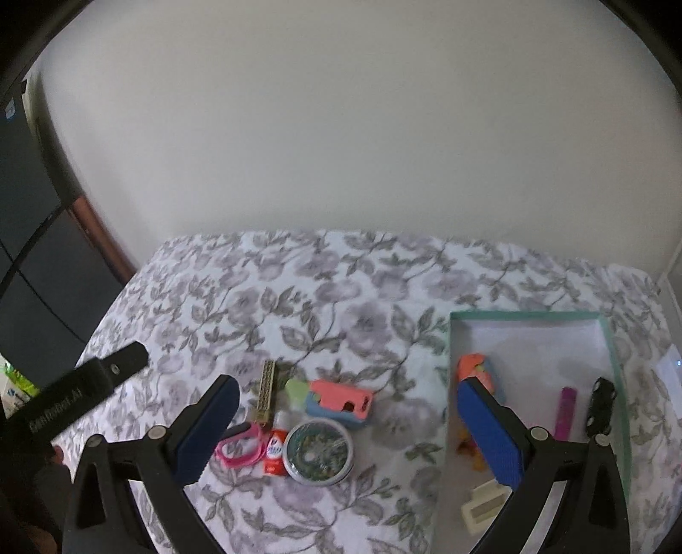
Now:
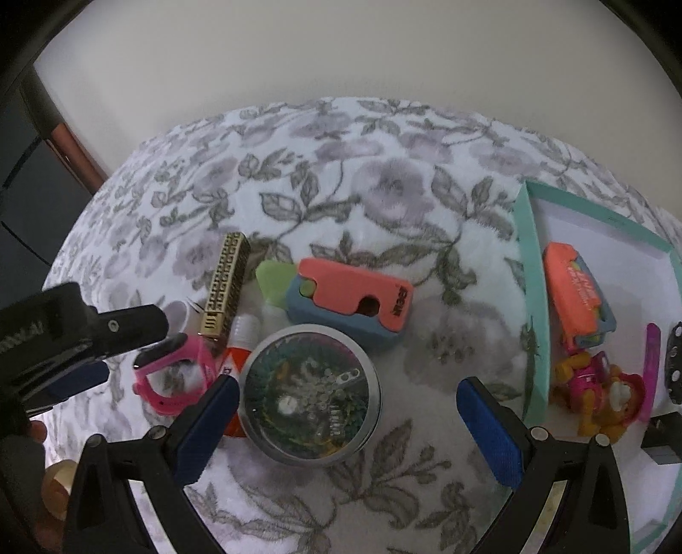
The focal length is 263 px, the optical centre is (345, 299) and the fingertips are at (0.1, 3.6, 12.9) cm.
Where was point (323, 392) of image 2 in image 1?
[327, 450]
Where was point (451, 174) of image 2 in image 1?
[405, 311]
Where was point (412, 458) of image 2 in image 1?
[377, 484]
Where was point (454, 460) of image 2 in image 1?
[402, 485]
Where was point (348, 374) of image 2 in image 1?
[338, 441]
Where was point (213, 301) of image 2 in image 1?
[261, 403]
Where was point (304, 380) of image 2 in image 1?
[317, 444]
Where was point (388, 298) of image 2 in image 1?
[359, 402]
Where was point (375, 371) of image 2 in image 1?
[352, 439]
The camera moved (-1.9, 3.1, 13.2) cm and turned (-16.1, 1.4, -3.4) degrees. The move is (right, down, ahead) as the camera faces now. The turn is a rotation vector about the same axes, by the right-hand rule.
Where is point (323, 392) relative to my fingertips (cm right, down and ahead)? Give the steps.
In image 1: (327, 450)
Lens distortion: too large to triangulate
Depth ≈ 11.7 cm
Right of the camera ≈ -1.0 cm
Down from the camera ≈ 4.3 cm
From the fingertips = (right, down, depth) - fingertips = (-1.0, 4.3, 11.7) - (0.1, 3.6, 12.9) = (-1.1, 0.7, -1.2) cm
Would the fingertips close on that exact spot? yes
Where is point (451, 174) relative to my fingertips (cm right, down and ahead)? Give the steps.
In image 1: (405, 311)
Lens distortion: too large to triangulate
Depth ≈ 19.3 cm
Right of the camera ≈ 9.0 cm
Down from the camera ≈ -10.7 cm
From the fingertips = (right, down, depth) - fingertips = (9.0, -10.7, 19.3) - (0.1, 3.6, 12.9) = (8.9, -14.3, 6.4) cm
Would the fingertips close on that exact spot? no
